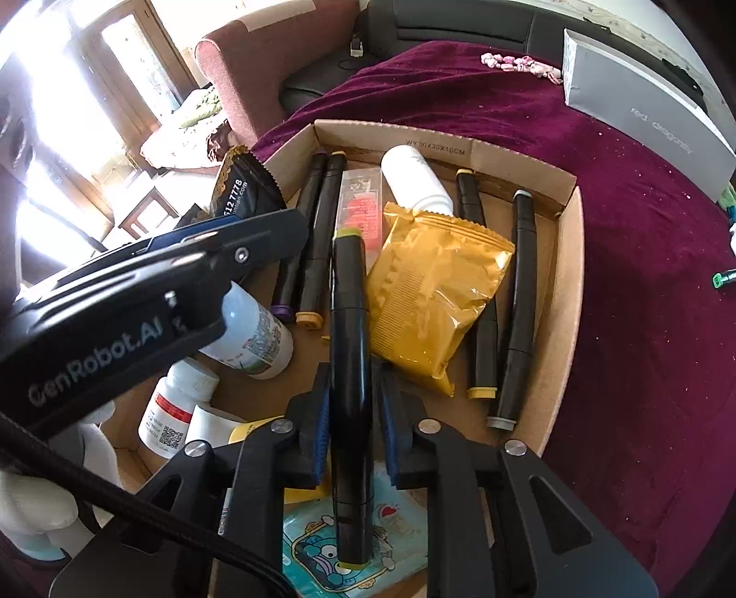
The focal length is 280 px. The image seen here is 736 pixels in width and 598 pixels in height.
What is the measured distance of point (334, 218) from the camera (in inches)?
6.60

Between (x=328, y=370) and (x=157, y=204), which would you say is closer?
(x=328, y=370)

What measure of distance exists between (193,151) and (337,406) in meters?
1.736

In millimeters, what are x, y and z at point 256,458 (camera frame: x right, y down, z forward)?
(-24, 39, 61)

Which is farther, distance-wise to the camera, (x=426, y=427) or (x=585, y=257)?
(x=585, y=257)

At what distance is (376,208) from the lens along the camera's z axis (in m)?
0.163

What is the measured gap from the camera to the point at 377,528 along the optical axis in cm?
8.7

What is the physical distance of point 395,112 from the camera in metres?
0.233

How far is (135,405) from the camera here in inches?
5.38

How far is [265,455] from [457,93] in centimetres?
34.2

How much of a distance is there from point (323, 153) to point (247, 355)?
16.7 cm

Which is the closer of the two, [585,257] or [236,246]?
[236,246]

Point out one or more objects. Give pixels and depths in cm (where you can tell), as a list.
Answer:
- black marker (350, 359): 10.5 cm
- cardboard box (565, 258): 12.1 cm
- yellow sachet (433, 295): 11.0 cm
- deep-pile maroon velvet cloth (644, 285)

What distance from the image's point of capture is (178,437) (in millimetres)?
113

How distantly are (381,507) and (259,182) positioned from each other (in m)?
0.168

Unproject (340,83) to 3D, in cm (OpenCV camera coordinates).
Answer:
(-5.4, -88.1, 89.2)

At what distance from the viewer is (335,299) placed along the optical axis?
116mm

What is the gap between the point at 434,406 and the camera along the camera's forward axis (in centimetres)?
12.1
